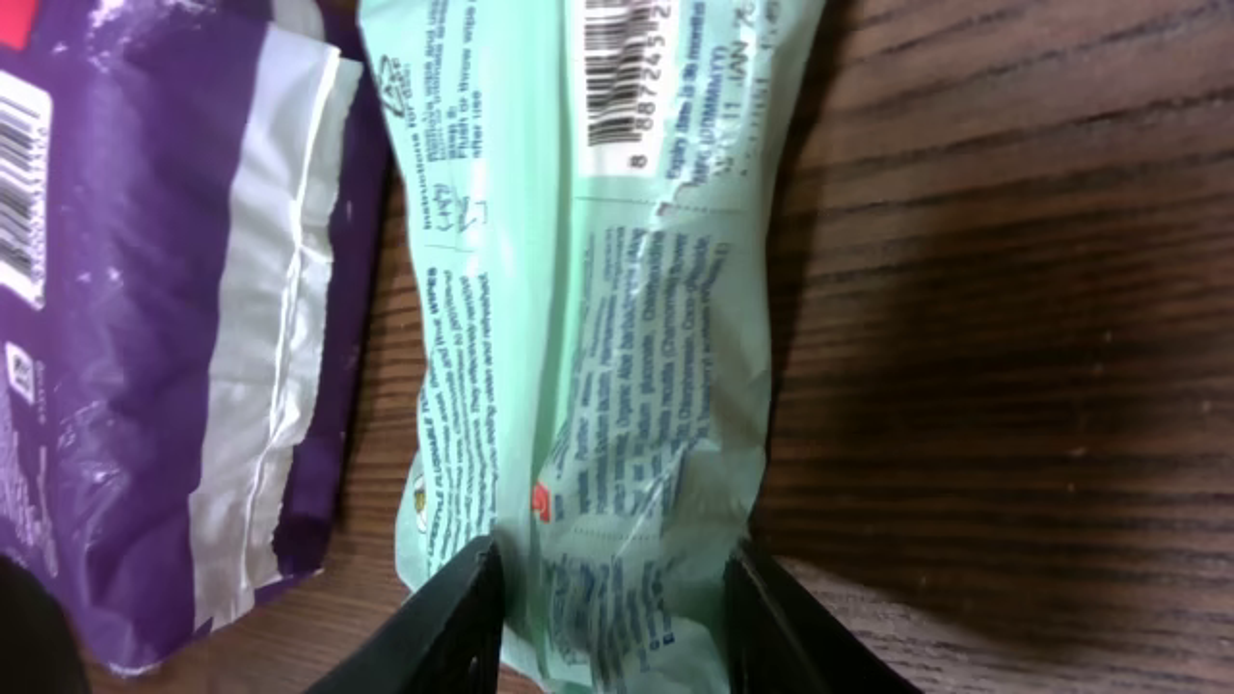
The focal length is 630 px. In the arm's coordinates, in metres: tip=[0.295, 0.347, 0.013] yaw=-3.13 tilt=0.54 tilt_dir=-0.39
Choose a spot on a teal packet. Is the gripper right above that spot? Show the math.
Teal packet: at (589, 114)
Spot straight below the gripper: (610, 573)
Offset right in the image ≈ -0.002 m
Offset up in the image ≈ 0.066 m
Image right, in the arm's axes = (cos(yaw), sin(yaw)) = (cos(-3.13), sin(-3.13)) = (-1.000, -0.012)
Image up, in the arm's axes = (-sin(yaw), cos(yaw)) = (0.012, -1.000)
Move = offset right * image right + offset up * image up = -0.002 * (-1.000, -0.012) + 0.066 * (0.012, -1.000) = (0.003, -0.066) m
Goal = tip + move = (0.295, 0.347) + (0.003, -0.066) = (0.298, 0.281) m
Distance to move = sqrt(0.003^2 + (-0.066)^2) = 0.066 m
Lined up (within 0.02 m)? 0.066 >= 0.02, so no
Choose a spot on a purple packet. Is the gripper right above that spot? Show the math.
Purple packet: at (195, 155)
Spot straight below the gripper: (610, 573)
Offset right in the image ≈ -0.062 m
Offset up in the image ≈ 0.062 m
Image right, in the arm's axes = (cos(yaw), sin(yaw)) = (cos(-3.13), sin(-3.13)) = (-1.000, -0.012)
Image up, in the arm's axes = (-sin(yaw), cos(yaw)) = (0.012, -1.000)
Move = offset right * image right + offset up * image up = -0.062 * (-1.000, -0.012) + 0.062 * (0.012, -1.000) = (0.063, -0.061) m
Goal = tip + move = (0.295, 0.347) + (0.063, -0.061) = (0.358, 0.286) m
Distance to move = sqrt(0.063^2 + (-0.061)^2) = 0.088 m
Lined up (within 0.02 m)? 0.088 >= 0.02, so no
